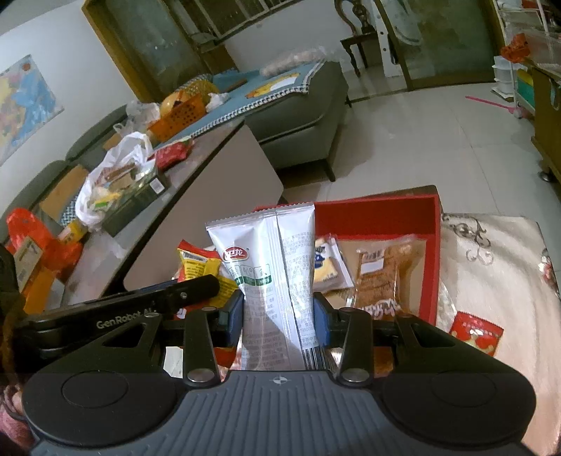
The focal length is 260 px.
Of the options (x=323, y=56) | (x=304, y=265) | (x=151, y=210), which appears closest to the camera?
(x=304, y=265)

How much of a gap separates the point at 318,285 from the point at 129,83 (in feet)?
8.394

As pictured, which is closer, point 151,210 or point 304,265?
point 304,265

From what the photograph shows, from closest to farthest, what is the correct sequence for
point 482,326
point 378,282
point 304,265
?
1. point 304,265
2. point 482,326
3. point 378,282

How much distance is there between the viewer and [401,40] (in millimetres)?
1192

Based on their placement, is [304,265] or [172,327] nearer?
[172,327]

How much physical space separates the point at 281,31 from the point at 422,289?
3130 millimetres

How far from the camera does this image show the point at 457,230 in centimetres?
30.0

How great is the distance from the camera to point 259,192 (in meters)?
0.786

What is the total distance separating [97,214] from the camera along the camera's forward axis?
59.4 centimetres

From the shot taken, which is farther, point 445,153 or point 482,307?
point 445,153

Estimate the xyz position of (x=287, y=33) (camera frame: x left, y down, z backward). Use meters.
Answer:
(-0.085, -2.290, -2.289)

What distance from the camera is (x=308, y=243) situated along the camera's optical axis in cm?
14.4

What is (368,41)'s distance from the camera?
1931 millimetres

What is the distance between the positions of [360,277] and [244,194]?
0.486m

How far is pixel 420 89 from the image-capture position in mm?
1313

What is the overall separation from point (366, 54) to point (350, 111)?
1331 mm

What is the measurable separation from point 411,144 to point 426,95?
2.049 feet

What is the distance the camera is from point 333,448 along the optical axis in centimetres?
3.4

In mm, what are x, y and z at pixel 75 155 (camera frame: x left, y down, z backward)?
(1408, -564, -1323)

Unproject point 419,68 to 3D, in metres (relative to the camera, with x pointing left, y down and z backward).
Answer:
(-0.907, -1.097, -1.261)

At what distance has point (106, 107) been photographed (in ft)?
5.485

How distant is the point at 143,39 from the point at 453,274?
9.126 ft
